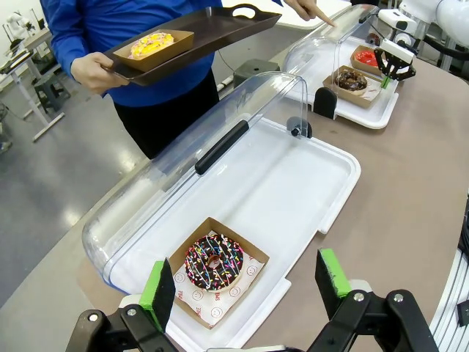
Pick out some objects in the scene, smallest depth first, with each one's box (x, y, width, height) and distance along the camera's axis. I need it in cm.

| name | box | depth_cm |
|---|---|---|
| clear plastic cover | [83, 73, 226, 212] | 38.8 |
| chocolate frosted donut | [185, 233, 58, 58] | 39.4 |
| brown cardboard box | [169, 218, 100, 111] | 42.1 |
| white tray | [104, 120, 257, 232] | 49.9 |
| clear plastic cover | [283, 4, 114, 124] | 53.2 |
| white tray | [289, 38, 110, 91] | 56.9 |
| brown cardboard box | [322, 65, 61, 44] | 59.7 |
| chocolate frosted donut | [336, 69, 32, 23] | 62.9 |
| red frosted donut | [355, 50, 23, 17] | 69.5 |
| brown cardboard box | [350, 45, 32, 32] | 69.6 |
| gray stool | [234, 59, 46, 28] | 168.0 |
| gray stool | [34, 72, 36, 41] | 251.2 |

